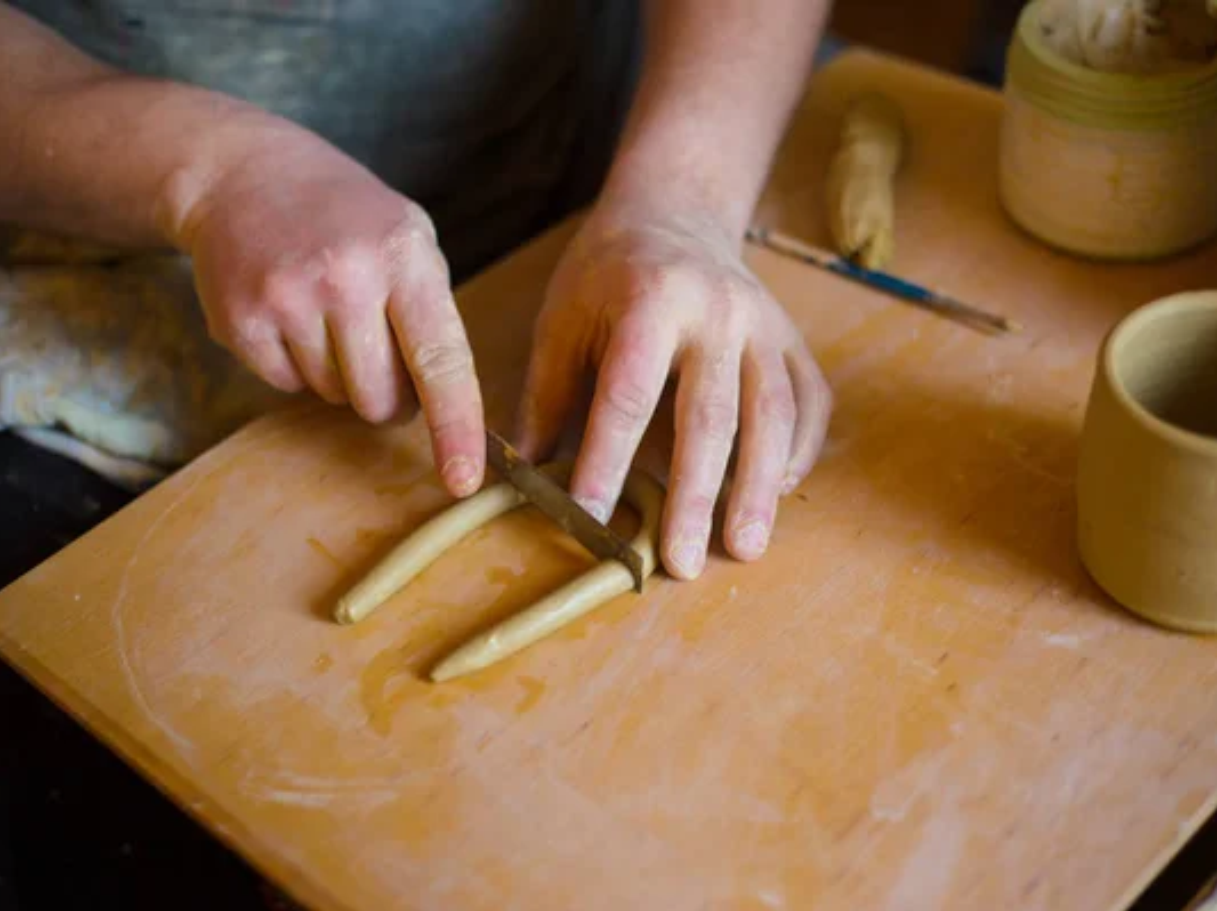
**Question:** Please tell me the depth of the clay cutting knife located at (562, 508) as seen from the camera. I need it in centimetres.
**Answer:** approximately 92.7 cm

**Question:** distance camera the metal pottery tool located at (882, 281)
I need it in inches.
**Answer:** approximately 41.6 in

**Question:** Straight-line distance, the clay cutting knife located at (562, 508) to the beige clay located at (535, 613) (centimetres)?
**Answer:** approximately 6.0 cm

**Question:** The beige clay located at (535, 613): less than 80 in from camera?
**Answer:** yes

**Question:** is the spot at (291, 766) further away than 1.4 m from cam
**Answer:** no

